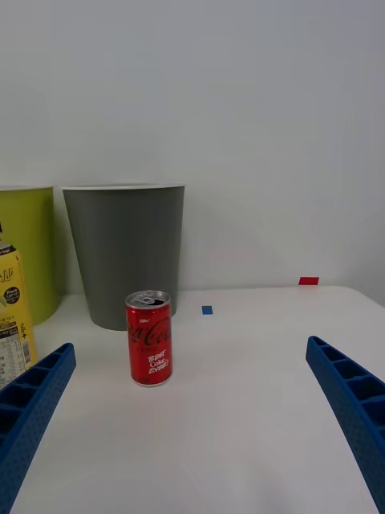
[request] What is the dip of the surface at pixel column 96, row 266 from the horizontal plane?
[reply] 83°
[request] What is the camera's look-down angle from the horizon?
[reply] 15°
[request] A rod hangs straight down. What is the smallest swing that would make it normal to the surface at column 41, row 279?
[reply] 84°
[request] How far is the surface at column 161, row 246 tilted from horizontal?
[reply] 82°
